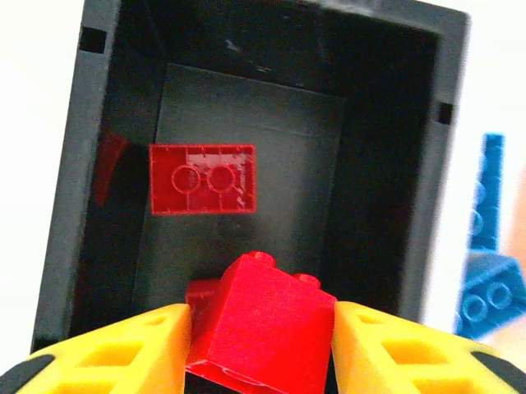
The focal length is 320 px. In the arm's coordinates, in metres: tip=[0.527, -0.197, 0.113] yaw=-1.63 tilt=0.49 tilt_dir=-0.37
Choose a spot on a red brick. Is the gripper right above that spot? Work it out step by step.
Red brick: pixel (263, 320)
Going straight down, the gripper lands at: (261, 320)
Gap right in the image ~ -0.001 m
Gap up in the image ~ 0.005 m
Image right, in the arm's axes = (cos(yaw), sin(yaw)) = (cos(-1.63), sin(-1.63)) = (-0.059, -0.998)
Image up, in the arm's axes = (-sin(yaw), cos(yaw)) = (0.998, -0.059)
Move = gap right * image right + gap up * image up = -0.001 * (-0.059, -0.998) + 0.005 * (0.998, -0.059) = (0.005, 0.001) m
Target = tip + move = (0.527, -0.197) + (0.005, 0.001) = (0.532, -0.196) m
Distance to move = sqrt(0.005**2 + 0.001**2) = 0.005 m
Lined up (within 0.02 m)? 0.005 < 0.02, so yes
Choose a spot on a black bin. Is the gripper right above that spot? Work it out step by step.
Black bin: pixel (73, 204)
Going straight down, the gripper lands at: (261, 320)
Gap right in the image ~ -0.052 m
Gap up in the image ~ 0.034 m
Image right, in the arm's axes = (cos(yaw), sin(yaw)) = (cos(-1.63), sin(-1.63)) = (-0.059, -0.998)
Image up, in the arm's axes = (-sin(yaw), cos(yaw)) = (0.998, -0.059)
Move = gap right * image right + gap up * image up = -0.052 * (-0.059, -0.998) + 0.034 * (0.998, -0.059) = (0.037, 0.050) m
Target = tip + move = (0.527, -0.197) + (0.037, 0.050) = (0.564, -0.147) m
Distance to move = sqrt(0.037**2 + 0.050**2) = 0.062 m
Lined up (within 0.02 m)? 0.062 >= 0.02, so no
